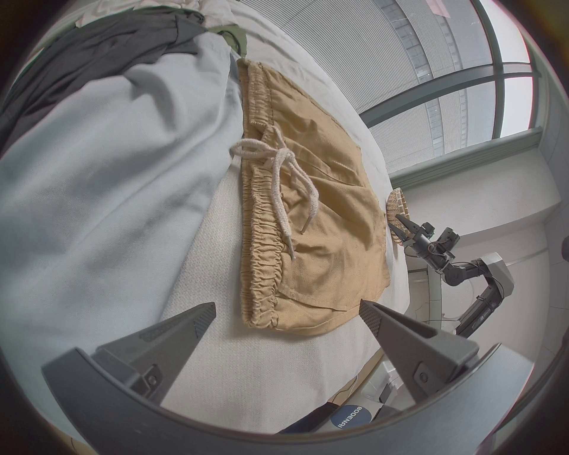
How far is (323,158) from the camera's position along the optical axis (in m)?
0.20

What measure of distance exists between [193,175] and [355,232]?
278mm

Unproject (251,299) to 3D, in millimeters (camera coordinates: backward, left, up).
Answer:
(-105, 24, -52)

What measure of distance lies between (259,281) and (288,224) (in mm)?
52

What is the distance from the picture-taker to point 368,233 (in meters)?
0.30

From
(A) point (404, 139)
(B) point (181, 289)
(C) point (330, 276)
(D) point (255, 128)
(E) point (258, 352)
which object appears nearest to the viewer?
(B) point (181, 289)

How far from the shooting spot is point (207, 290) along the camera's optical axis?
0.10 metres

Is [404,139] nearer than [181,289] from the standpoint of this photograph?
No

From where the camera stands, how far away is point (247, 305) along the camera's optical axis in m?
0.10

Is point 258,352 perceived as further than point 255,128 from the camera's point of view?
No

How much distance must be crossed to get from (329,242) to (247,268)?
0.10 m

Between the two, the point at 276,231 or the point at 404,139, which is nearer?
the point at 276,231

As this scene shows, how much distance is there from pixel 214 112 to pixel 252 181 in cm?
7.3

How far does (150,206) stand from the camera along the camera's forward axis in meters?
0.06

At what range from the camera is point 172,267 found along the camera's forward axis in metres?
0.07

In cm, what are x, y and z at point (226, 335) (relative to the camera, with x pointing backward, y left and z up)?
(-9.6, 4.4, -7.9)

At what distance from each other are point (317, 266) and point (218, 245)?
0.316ft

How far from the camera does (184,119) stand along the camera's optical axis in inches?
3.00

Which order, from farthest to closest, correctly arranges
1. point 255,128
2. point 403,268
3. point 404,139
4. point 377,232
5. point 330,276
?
point 404,139, point 403,268, point 377,232, point 330,276, point 255,128

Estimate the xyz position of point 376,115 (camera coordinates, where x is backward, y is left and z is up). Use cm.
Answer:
(-102.7, -80.0, 99.3)

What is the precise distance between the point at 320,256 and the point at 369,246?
23.3 cm

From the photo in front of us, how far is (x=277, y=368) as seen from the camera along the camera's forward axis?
0.12m

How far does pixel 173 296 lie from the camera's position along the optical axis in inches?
3.16
